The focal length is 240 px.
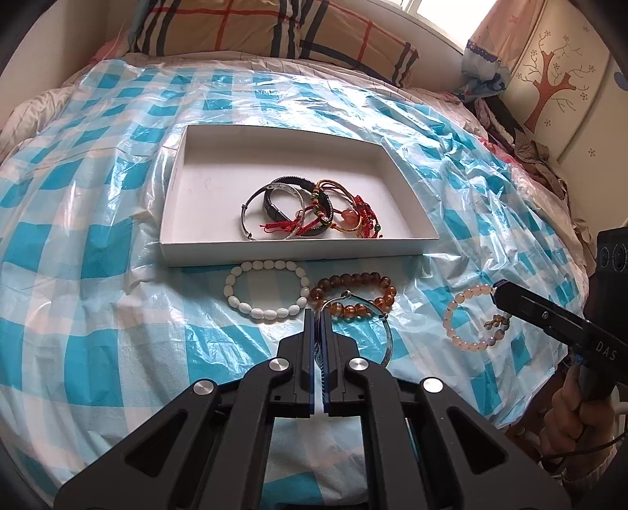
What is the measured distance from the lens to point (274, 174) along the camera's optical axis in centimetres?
28.8

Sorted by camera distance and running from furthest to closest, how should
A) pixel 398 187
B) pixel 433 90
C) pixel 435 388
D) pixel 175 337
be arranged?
pixel 433 90 → pixel 398 187 → pixel 175 337 → pixel 435 388

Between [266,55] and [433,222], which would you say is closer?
[433,222]

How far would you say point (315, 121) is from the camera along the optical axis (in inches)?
16.82

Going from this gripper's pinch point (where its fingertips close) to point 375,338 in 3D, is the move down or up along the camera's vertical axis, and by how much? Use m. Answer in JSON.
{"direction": "down", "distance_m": 0.034}

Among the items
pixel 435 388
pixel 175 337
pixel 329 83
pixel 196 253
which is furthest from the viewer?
pixel 329 83

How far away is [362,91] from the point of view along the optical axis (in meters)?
0.64

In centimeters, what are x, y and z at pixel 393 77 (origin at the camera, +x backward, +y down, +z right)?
(-87.1, -85.0, 38.7)

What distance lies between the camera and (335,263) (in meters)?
0.24

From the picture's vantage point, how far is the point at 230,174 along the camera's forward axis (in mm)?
266

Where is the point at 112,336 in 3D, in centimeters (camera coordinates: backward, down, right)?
(-12.3, 5.7, -14.3)

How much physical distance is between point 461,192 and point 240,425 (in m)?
0.50

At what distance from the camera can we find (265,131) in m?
0.29

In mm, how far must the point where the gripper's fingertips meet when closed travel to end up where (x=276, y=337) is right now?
57

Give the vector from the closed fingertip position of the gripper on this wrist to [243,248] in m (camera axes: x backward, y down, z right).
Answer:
(-0.061, -0.042, -0.055)

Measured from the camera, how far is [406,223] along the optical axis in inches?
12.43

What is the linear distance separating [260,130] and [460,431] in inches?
13.78

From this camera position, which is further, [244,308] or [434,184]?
[434,184]

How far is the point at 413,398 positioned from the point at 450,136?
813mm

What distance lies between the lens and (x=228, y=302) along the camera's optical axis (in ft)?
0.60

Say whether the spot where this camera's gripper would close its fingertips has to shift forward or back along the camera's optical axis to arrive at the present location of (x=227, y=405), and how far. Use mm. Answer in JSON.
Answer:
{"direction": "back", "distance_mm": 68}

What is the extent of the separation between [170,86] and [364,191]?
21.89 inches

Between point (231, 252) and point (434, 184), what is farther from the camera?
point (434, 184)

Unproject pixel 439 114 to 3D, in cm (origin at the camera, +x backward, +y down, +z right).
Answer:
(-66.2, -50.2, 45.0)

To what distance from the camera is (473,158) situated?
1.873 ft

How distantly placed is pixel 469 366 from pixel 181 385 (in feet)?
0.81

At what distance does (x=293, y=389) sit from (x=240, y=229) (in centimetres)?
18.5
